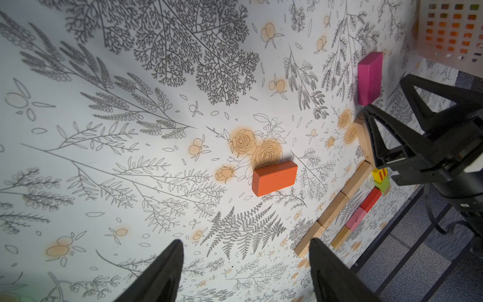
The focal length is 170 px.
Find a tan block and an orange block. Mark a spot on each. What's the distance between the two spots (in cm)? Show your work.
Tan block: pixel (316, 231), depth ~ 33.9 cm
Orange block: pixel (274, 177), depth ~ 20.8 cm
Gap across the image ~ 16.1 cm
Depth gap = 33.9 - 20.8 = 13.1 cm
Total distance = sqrt(gap across the image**2 + depth gap**2) = sqrt(16.1**2 + 13.1**2) = 20.8 cm
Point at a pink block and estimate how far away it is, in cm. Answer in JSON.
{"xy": [369, 67], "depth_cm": 21.2}
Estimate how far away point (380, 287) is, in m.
0.65
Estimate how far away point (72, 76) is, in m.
0.10
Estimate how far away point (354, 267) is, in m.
0.71
